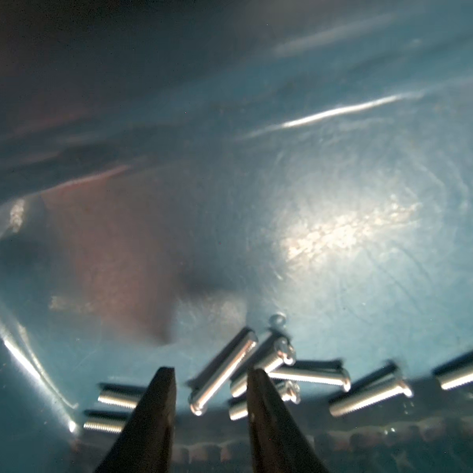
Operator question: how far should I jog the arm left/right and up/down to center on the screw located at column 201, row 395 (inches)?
Move 0.1in left and 1.0in down.
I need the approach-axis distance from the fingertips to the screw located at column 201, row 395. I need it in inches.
Looks like 0.5in.
